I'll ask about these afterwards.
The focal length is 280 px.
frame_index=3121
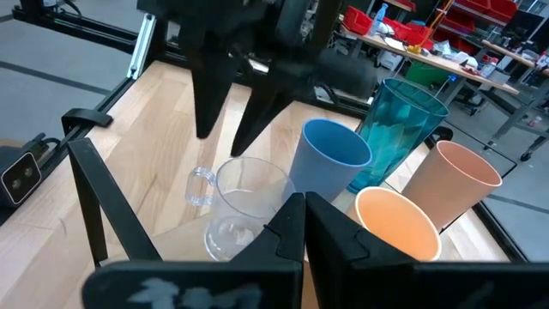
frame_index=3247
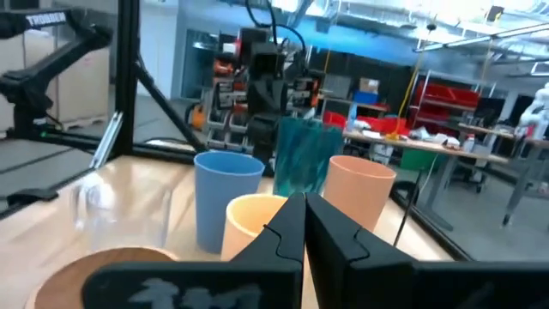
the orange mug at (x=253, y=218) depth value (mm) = 280
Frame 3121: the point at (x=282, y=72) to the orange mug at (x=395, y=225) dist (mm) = 208
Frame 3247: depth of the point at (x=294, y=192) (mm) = 389
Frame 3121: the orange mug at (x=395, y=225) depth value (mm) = 292
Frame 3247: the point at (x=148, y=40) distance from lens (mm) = 4835
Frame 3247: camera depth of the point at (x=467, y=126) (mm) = 3690
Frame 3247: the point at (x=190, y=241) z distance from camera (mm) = 342
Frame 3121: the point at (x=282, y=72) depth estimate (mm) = 180
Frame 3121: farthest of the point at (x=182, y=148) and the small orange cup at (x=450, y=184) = point at (x=182, y=148)
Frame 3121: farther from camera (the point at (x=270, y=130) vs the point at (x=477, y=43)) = point at (x=477, y=43)
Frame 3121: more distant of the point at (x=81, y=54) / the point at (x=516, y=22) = point at (x=516, y=22)
